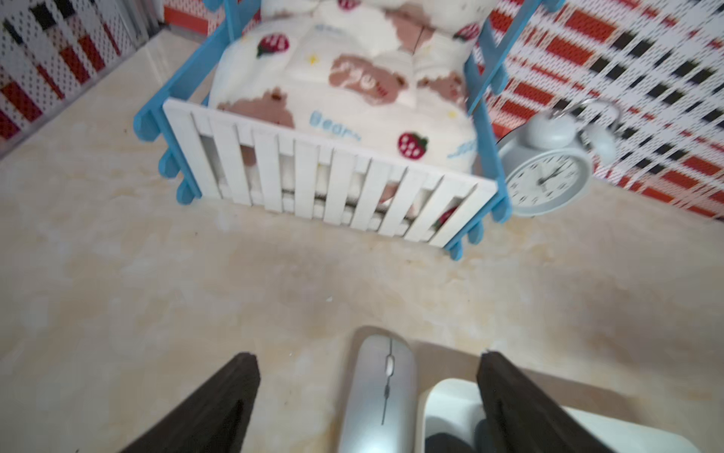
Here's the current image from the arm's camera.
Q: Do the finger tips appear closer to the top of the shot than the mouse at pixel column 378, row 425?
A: yes
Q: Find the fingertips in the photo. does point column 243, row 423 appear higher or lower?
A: lower
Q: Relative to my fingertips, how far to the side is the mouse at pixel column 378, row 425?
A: right by 0.4 inches
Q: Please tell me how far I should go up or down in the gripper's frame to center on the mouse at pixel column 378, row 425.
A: down by 4.9 inches
